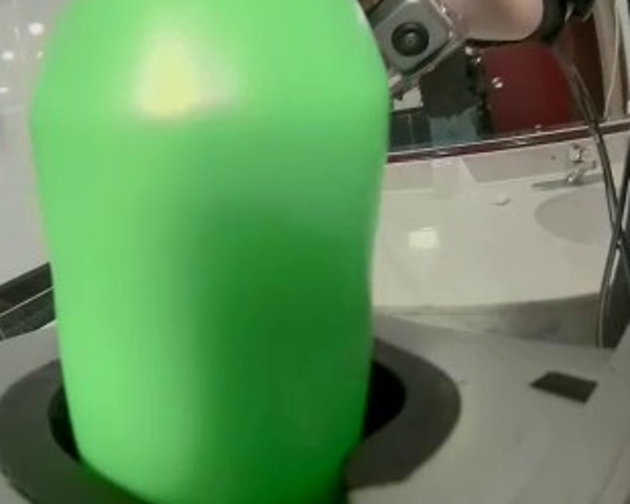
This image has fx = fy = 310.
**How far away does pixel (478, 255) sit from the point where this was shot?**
about 27.5 in

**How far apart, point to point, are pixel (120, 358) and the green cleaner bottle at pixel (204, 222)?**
about 1.2 in

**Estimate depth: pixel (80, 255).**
about 1.9 in

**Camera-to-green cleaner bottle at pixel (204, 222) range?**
about 1.8 in

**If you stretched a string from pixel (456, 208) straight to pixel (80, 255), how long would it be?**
about 38.5 in

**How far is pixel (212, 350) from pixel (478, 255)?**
about 29.4 in

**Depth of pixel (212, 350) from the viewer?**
about 2.1 in

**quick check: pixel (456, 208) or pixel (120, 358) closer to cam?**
pixel (120, 358)

